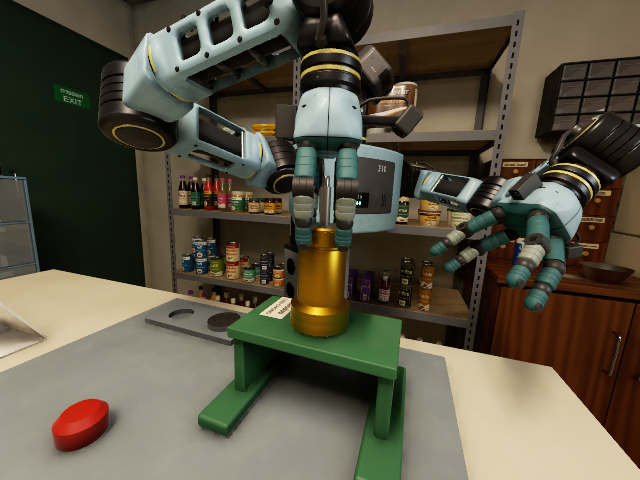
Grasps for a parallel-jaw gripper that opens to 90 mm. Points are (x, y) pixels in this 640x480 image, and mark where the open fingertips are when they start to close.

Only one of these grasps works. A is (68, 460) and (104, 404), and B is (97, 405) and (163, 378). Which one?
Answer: A

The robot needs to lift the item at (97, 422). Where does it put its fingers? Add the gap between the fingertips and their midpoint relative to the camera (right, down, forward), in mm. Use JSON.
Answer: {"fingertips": [[35, 451], [123, 411]], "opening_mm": 64, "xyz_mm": [-235, 188, 259]}

